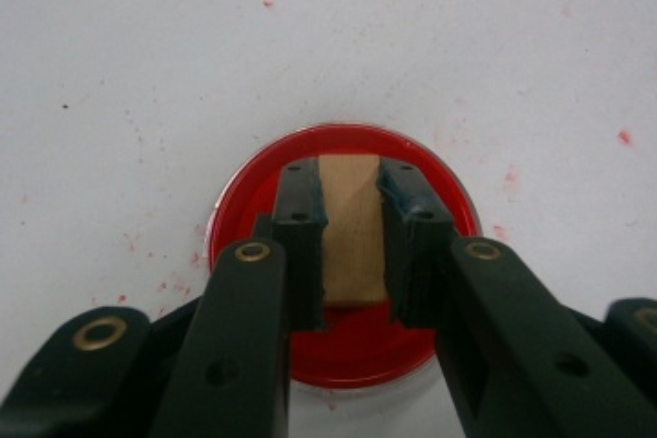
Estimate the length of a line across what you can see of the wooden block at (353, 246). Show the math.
True size ≈ 3.9 cm
Edge pixels: (350, 156), (355, 306)
Apparent size = √((355 - 350)² + (306 - 156)²) = 150 px
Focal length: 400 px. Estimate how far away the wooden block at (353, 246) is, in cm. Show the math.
Depth = focal length × true size / apparent size = 400 × 3.9 / 150 = 10.4 cm
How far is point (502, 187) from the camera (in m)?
0.13
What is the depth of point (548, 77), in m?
0.14
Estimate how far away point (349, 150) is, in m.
0.12
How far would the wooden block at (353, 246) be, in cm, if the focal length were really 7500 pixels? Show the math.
Depth = focal length × true size / apparent size = 7500 × 3.9 / 150 = 195.0 cm
